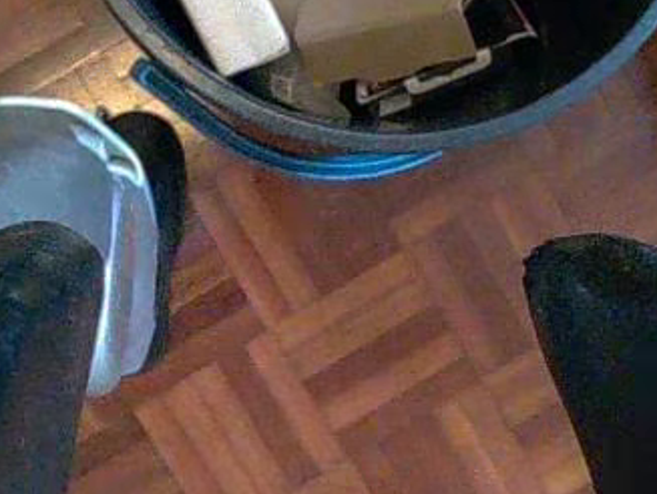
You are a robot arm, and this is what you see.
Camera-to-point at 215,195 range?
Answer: 25.1 inches.
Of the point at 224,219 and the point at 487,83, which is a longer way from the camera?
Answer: The point at 224,219.
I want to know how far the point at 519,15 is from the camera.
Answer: 16.7 inches.
